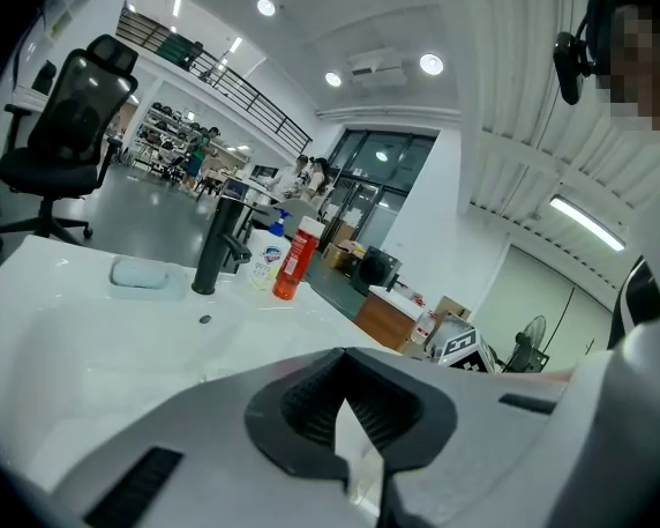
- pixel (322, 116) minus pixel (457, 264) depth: 9ft
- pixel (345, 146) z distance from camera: 18ft
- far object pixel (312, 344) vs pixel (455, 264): pixel (455, 264)
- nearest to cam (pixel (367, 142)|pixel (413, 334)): pixel (413, 334)
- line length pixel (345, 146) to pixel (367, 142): 3ft
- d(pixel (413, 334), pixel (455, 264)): 5ft
